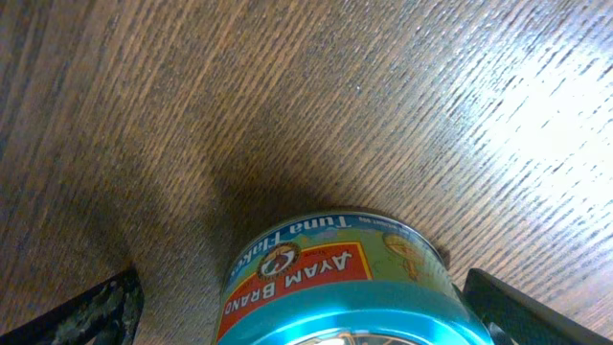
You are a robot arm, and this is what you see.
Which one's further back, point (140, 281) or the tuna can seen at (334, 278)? point (140, 281)
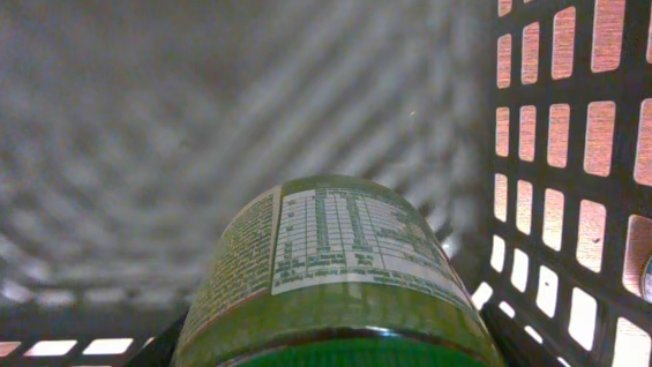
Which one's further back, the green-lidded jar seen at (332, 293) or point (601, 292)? point (601, 292)
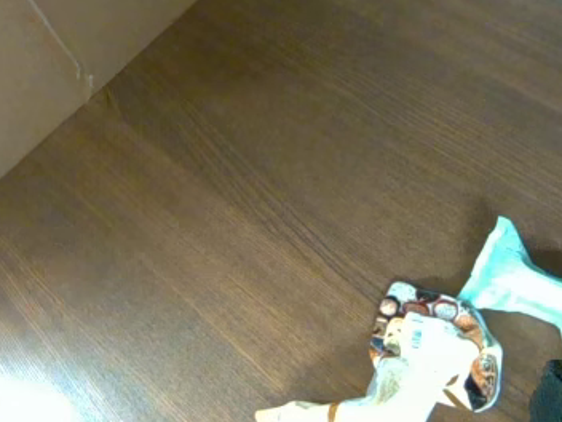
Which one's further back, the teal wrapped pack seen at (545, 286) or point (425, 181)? point (425, 181)
